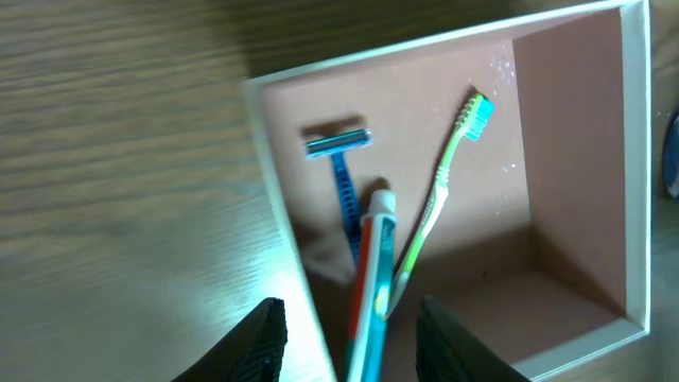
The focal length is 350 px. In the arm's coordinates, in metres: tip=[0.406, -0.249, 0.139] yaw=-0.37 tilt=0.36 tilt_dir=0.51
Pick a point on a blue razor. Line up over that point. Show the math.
Blue razor: at (331, 146)
Where the gripper would land: (289, 203)
Gap right in the picture ~ 0.027 m
Gap up in the picture ~ 0.038 m
Picture right, in the arm's axes = (cos(yaw), sin(yaw)) = (cos(-0.37), sin(-0.37)) = (0.932, -0.362)
Picture up, in the arm's axes = (-sin(yaw), cos(yaw)) = (0.362, 0.932)
Move = gap right * picture right + gap up * picture up = 0.027 * (0.932, -0.362) + 0.038 * (0.362, 0.932) = (0.039, 0.026) m
Goal = tip + move = (0.406, -0.249) + (0.039, 0.026) = (0.445, -0.223) m
Length of the move = sqrt(0.039**2 + 0.026**2) = 0.047 m
Already lined up (within 0.02 m)? 0.047 >= 0.02, so no
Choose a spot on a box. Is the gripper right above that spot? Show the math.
Box: at (534, 266)
Where the gripper would land: (289, 203)
Gap right in the picture ~ 0.201 m
Gap up in the picture ~ -0.060 m
Picture right, in the arm's axes = (cos(yaw), sin(yaw)) = (cos(-0.37), sin(-0.37)) = (0.932, -0.362)
Picture up, in the arm's axes = (-sin(yaw), cos(yaw)) = (0.362, 0.932)
Move = gap right * picture right + gap up * picture up = 0.201 * (0.932, -0.362) + (-0.060) * (0.362, 0.932) = (0.166, -0.129) m
Goal = tip + move = (0.406, -0.249) + (0.166, -0.129) = (0.572, -0.378) m
Length of the move = sqrt(0.166**2 + (-0.129)**2) = 0.210 m
Lined up (within 0.02 m)? 0.210 >= 0.02, so no
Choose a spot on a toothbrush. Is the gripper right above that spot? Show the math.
Toothbrush: at (477, 110)
Where the gripper would land: (289, 203)
Gap right in the picture ~ 0.133 m
Gap up in the picture ~ 0.064 m
Picture right, in the arm's axes = (cos(yaw), sin(yaw)) = (cos(-0.37), sin(-0.37)) = (0.932, -0.362)
Picture up, in the arm's axes = (-sin(yaw), cos(yaw)) = (0.362, 0.932)
Move = gap right * picture right + gap up * picture up = 0.133 * (0.932, -0.362) + 0.064 * (0.362, 0.932) = (0.147, 0.012) m
Goal = tip + move = (0.406, -0.249) + (0.147, 0.012) = (0.553, -0.237) m
Length of the move = sqrt(0.147**2 + 0.012**2) = 0.147 m
Lined up (within 0.02 m)? 0.147 >= 0.02, so no
